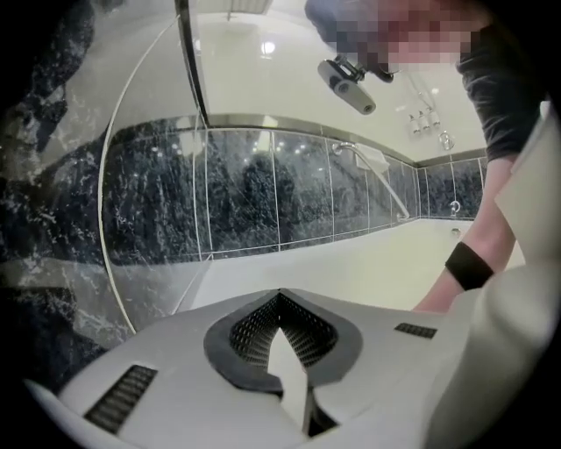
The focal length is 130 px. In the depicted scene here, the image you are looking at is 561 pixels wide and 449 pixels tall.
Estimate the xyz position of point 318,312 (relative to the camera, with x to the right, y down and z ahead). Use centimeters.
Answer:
(2.5, 5.4, 6.7)

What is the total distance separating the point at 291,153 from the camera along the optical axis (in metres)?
0.43

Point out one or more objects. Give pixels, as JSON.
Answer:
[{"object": "chrome tap", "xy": [455, 207]}]

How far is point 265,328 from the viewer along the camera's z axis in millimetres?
81

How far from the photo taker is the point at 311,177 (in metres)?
0.46

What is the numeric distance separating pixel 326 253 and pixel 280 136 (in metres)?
0.44

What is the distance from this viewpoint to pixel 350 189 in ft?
1.70

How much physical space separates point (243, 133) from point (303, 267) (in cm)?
45.9

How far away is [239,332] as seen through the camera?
5.8 cm

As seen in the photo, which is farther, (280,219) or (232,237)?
(280,219)

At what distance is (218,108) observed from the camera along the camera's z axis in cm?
35.0

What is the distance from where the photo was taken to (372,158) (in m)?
0.50

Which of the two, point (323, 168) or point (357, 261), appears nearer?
point (357, 261)

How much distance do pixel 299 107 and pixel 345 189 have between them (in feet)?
1.29

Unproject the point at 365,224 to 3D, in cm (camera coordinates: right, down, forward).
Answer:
(42.2, 1.6, 55.6)

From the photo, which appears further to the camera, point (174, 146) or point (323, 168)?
point (323, 168)

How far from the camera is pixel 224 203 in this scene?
38.3cm

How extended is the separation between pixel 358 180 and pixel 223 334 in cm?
67.0
